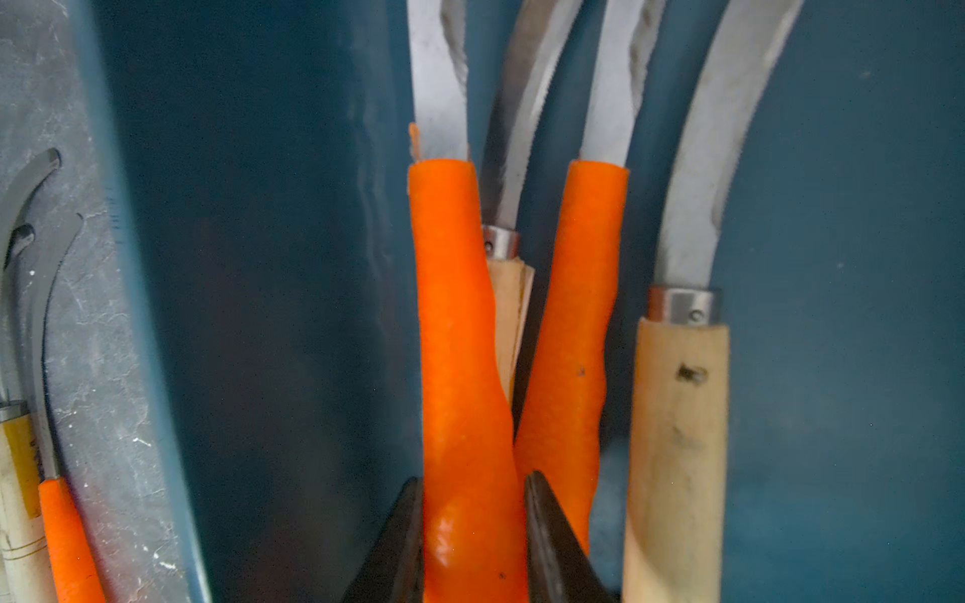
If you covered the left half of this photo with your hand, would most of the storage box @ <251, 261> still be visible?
No
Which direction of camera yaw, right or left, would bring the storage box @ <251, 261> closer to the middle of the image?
Left
